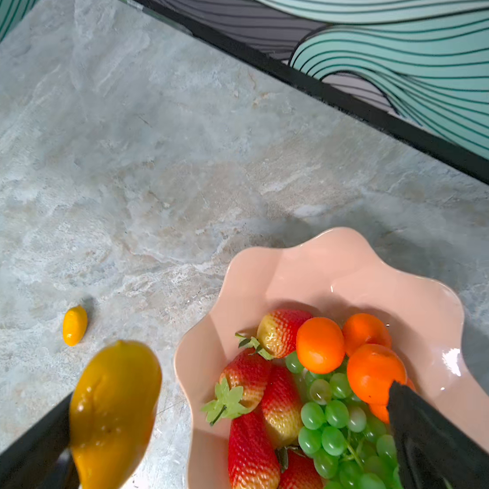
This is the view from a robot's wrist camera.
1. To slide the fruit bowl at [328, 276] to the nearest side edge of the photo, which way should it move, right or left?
right
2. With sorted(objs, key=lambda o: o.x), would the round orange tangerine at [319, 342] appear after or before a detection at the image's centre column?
after
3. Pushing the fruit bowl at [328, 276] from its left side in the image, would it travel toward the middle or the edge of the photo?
the edge
